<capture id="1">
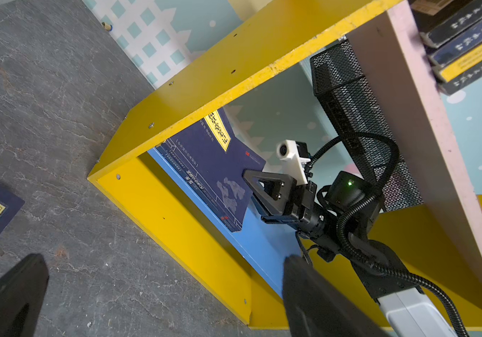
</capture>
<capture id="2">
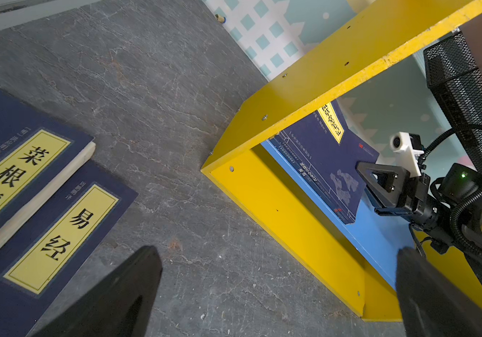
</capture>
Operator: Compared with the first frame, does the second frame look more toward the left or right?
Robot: left
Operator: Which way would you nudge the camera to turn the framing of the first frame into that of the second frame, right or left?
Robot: left
